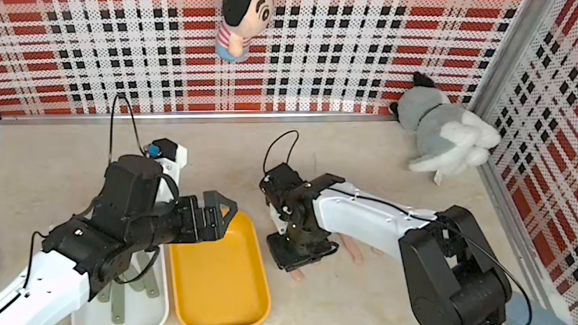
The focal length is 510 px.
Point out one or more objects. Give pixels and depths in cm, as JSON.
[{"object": "grey white plush toy", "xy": [451, 139], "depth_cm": 104.1}]
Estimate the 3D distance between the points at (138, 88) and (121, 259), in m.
0.719
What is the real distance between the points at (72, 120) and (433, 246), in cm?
97.9
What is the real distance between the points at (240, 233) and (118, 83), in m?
0.486
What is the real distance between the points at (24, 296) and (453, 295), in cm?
44.3
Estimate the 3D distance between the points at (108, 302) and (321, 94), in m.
0.707
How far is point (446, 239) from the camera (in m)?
0.596
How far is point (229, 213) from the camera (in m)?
0.751
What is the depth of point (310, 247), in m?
0.857
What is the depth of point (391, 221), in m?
0.605
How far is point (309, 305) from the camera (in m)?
0.941
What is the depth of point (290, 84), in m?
1.237
